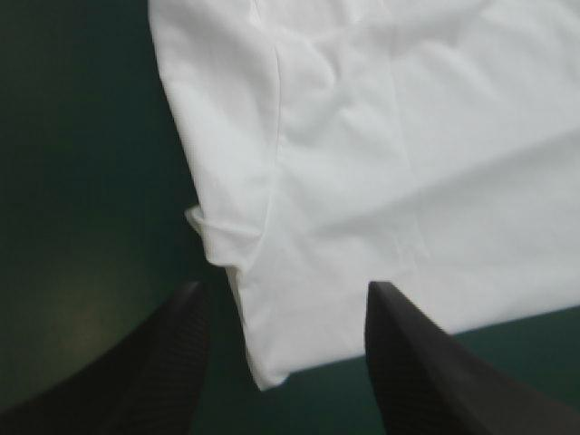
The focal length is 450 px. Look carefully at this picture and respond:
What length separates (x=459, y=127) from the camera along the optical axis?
0.295 metres

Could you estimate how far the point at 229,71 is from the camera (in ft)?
0.906

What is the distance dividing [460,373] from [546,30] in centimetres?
30.6

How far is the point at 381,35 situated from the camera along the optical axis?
29.8cm

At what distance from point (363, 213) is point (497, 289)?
10.5 cm

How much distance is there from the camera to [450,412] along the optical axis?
6.5cm

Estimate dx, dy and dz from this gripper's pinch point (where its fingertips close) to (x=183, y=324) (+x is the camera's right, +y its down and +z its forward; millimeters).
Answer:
(-23, -4, -26)

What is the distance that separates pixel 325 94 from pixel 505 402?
238mm

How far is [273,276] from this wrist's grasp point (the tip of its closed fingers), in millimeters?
160

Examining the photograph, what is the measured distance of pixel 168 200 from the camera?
30.6 centimetres

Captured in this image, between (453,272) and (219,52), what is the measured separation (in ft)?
0.682

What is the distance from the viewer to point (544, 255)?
301 millimetres

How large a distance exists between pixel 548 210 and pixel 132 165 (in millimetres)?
280

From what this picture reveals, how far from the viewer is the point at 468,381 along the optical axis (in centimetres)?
7.3

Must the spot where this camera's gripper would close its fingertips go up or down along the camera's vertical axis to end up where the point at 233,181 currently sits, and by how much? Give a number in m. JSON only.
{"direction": "up", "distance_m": 0.039}

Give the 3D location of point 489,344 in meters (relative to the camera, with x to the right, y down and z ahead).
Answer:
(0.135, 0.100, 0.300)

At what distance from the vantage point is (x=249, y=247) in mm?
260

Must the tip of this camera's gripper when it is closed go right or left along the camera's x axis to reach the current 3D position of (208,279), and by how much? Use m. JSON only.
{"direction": "left", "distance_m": 0.054}

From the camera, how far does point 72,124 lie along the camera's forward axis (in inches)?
12.12

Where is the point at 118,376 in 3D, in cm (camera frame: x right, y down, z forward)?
(-2.8, 3.0, 7.4)

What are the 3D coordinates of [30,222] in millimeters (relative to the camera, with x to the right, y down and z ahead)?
(-171, 18, 302)

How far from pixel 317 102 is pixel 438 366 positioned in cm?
22.4
